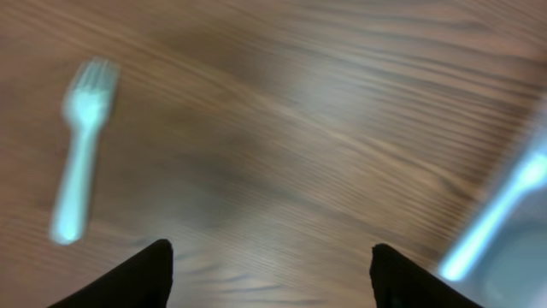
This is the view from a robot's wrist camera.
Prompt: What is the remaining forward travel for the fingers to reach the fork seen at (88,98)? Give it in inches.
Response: 5.8 in.

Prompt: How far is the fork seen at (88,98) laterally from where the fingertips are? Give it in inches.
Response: 5.8 in left.

